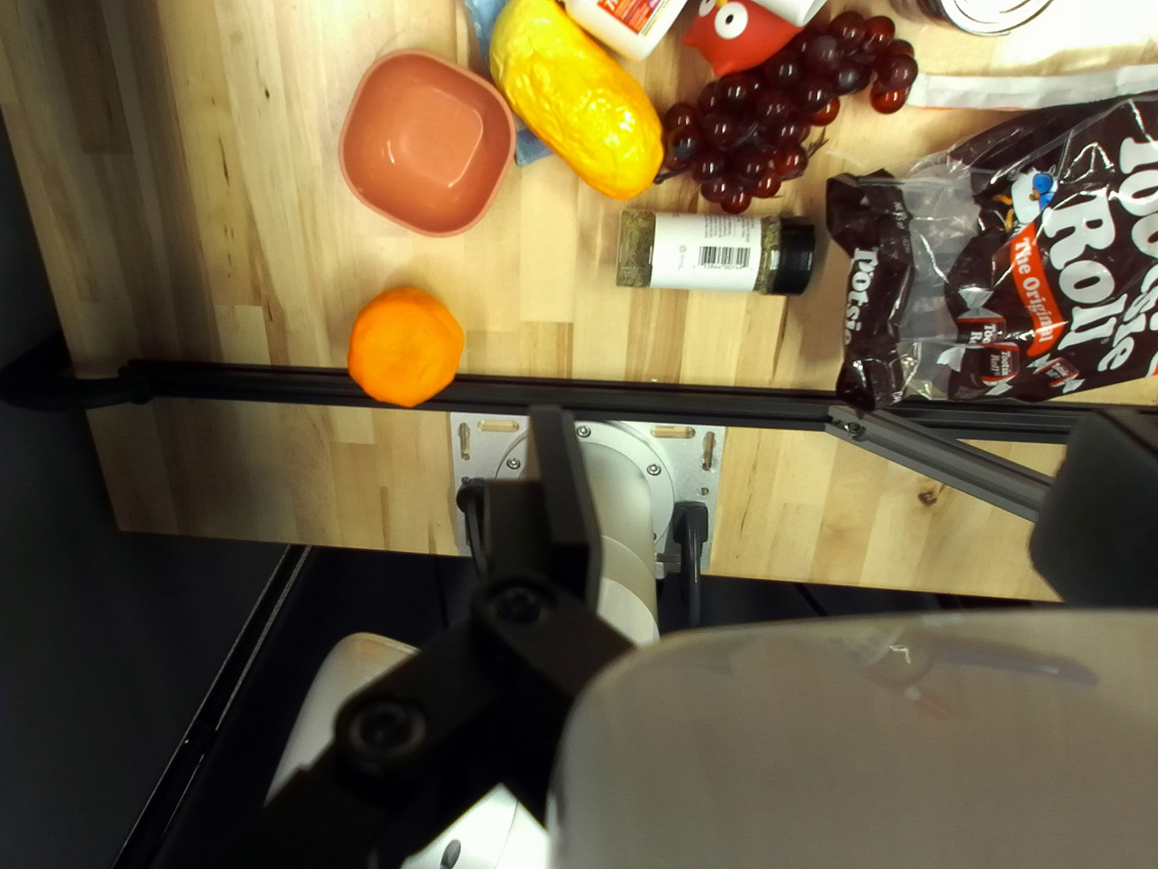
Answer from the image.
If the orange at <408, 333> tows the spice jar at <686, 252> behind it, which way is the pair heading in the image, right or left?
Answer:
left
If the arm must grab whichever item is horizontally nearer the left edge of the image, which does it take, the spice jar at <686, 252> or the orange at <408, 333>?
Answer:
the orange
